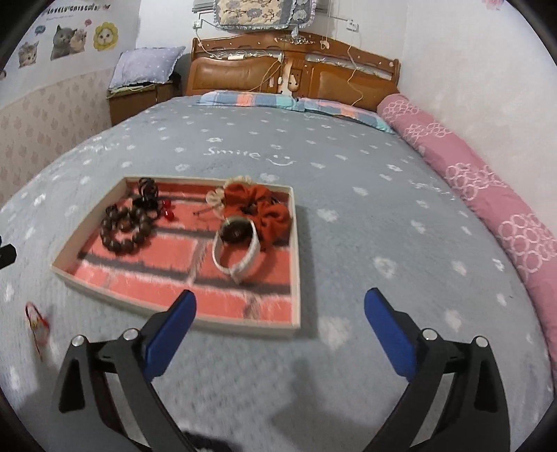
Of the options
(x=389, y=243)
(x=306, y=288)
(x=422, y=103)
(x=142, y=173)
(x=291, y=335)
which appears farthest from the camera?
(x=422, y=103)

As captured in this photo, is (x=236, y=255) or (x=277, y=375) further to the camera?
(x=236, y=255)

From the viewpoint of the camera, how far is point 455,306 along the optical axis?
0.753 feet

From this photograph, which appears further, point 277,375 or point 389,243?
point 389,243

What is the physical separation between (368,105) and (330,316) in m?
1.70

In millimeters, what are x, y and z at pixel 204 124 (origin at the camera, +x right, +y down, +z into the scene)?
(-304, -419, 758)

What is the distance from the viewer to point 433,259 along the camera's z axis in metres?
0.30

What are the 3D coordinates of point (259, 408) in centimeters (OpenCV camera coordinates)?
(-1.7, 16.0, 13.9)

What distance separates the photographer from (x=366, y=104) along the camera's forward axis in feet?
4.52

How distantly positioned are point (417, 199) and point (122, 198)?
67.6 centimetres

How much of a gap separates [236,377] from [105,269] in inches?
8.59

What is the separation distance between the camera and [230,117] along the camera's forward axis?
2.891 ft

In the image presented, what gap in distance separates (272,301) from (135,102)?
1.93m

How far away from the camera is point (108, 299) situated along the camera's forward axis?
0.17 m

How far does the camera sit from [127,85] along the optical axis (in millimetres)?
1156

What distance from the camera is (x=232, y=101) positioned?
3.764 ft

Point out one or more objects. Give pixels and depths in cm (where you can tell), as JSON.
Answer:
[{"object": "wooden bead bracelet", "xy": [125, 231]}, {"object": "shallow tray", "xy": [296, 250], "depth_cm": 24.9}, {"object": "red string bracelet", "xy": [36, 321]}, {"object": "orange scrunchie", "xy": [261, 208], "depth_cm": 30.1}, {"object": "pink bolster", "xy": [487, 187]}, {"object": "white-strap watch", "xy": [236, 243], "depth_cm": 28.6}]

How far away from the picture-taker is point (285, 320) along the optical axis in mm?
213
